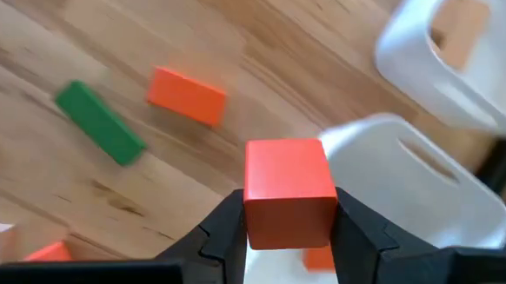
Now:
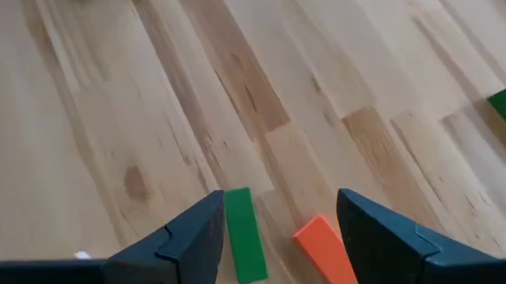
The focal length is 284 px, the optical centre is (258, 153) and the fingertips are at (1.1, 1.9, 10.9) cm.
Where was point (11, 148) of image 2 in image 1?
out of view
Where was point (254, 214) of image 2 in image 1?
[99, 104]
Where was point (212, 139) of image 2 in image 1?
[10, 52]
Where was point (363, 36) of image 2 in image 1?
out of view
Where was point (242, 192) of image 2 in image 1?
[73, 88]
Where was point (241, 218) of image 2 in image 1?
[87, 112]
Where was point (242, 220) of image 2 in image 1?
[89, 113]
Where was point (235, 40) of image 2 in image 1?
out of view
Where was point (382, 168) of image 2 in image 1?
out of view
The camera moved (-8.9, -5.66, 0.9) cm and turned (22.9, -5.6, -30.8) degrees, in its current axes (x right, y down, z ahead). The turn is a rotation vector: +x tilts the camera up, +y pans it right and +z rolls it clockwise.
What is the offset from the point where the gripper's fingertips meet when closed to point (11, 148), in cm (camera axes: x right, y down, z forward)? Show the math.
Same point in image 1: out of view, so can't triangulate
Estimated depth ≈ 24.6 cm
Right of the camera ≈ -21.7 cm
Down from the camera ≈ -0.4 cm
Offset = (right, down, depth) - fingertips = (-21.7, -0.4, 24.6) - (1.1, 1.9, 10.9) = (-22.8, -2.3, 13.7) cm
Between the fingers? no
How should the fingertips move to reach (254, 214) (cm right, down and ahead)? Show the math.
Same point in image 1: (99, 104)
Lens distortion: small
Without the rotation = (99, 104) rotated by (-22.9, 5.6, 30.8) degrees = (153, 151)
Parallax in x = 153 - 254 = -101 px
Pixels from centre = 153 - 258 = -105 px
Depth = (focal length × move right - pixels from centre × move ahead) / parallax = (284 × (-8.9) - (-105) × 0.9) / (-101) = (-2527.6 - (-94.5)) / (-101) = -2433.1 / (-101) = 24.1 cm
Right of the camera = (x - centre x) × depth / focal length = (254 - 258) × 24.1 / 284 = -0.3 cm
Down from the camera = (y - centre y) × depth / focal length = (214 - 153) × 24.1 / 284 = 5.2 cm
Offset = (right, down, depth) - fingertips = (-0.3, 5.2, 24.1) - (1.1, 1.9, 10.9) = (-1.4, 3.3, 13.2) cm
Between the fingers? no
